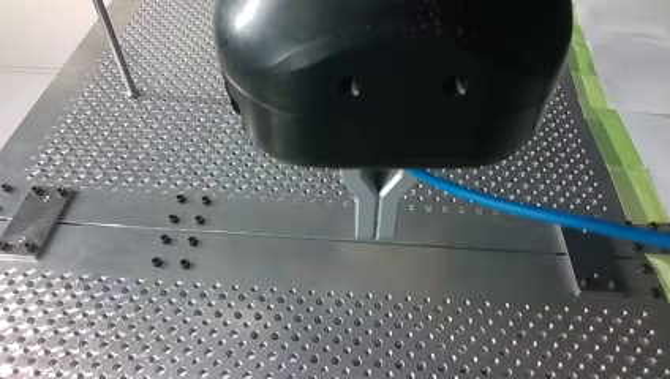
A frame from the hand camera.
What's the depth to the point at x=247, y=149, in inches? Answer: The camera is 25.0 inches from the point at x=247, y=149.
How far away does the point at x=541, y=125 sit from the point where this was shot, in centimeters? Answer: 67.9 centimeters from the camera.
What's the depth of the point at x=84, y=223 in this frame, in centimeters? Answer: It's roughly 55.0 centimeters from the lens.
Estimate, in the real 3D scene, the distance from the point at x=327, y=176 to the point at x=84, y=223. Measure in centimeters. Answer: Roughly 28.7 centimeters in a straight line.
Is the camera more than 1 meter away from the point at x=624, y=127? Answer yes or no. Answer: No
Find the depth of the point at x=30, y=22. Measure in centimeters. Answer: The depth is 165.4 centimeters.
